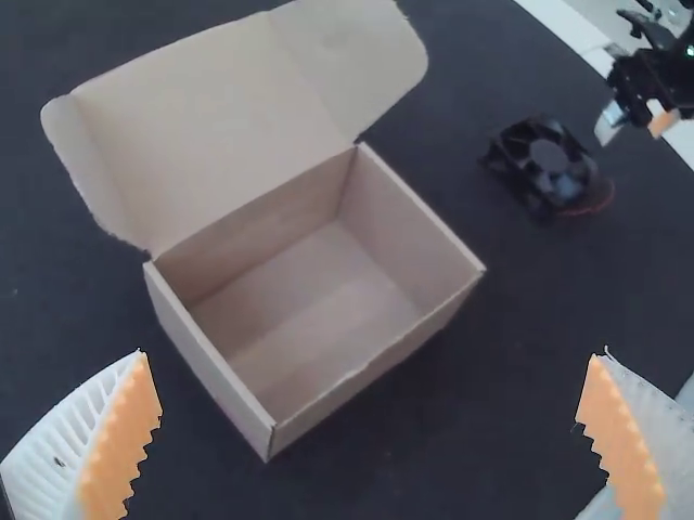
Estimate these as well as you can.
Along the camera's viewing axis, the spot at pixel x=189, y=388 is 0.389 metres out.
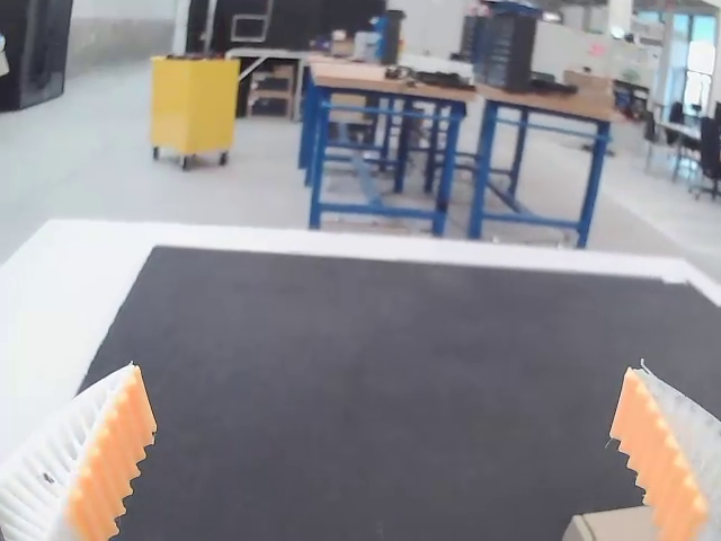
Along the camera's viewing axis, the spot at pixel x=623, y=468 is 0.548 metres out.
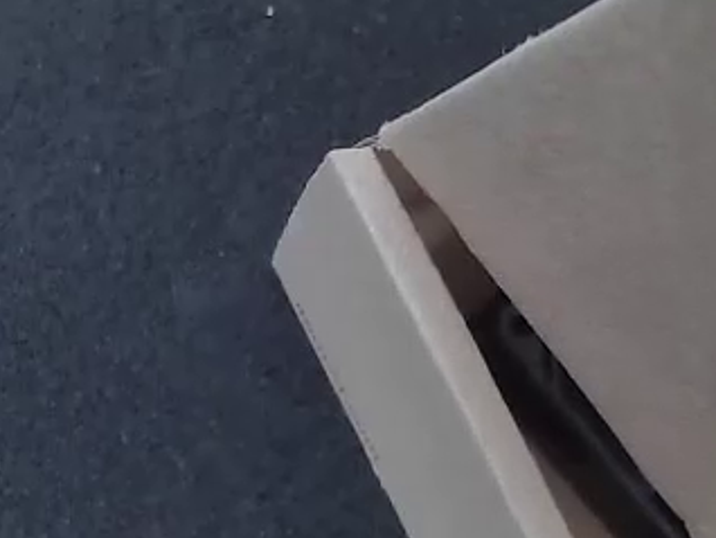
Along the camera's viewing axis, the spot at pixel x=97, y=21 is 0.254 metres out.
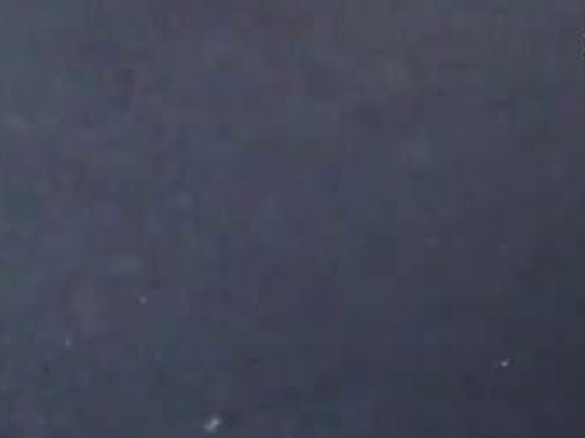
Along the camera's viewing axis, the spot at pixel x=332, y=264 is 0.315 metres out.
